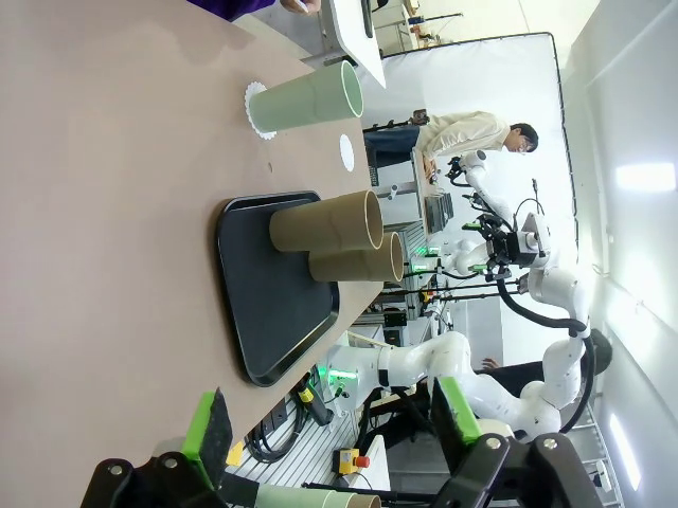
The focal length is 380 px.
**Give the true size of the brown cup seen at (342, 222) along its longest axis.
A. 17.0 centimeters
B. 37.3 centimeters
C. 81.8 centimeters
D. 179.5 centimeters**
A.

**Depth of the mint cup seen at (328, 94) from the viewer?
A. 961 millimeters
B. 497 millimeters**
B.

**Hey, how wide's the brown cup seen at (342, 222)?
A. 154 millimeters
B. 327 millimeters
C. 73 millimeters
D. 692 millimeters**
C.

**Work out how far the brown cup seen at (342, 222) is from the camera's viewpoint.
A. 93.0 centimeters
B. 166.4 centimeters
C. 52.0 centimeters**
C.

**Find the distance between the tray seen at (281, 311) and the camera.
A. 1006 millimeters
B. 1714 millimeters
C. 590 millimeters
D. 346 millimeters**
C.

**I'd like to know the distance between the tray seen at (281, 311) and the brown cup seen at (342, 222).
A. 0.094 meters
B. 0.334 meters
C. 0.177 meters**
C.

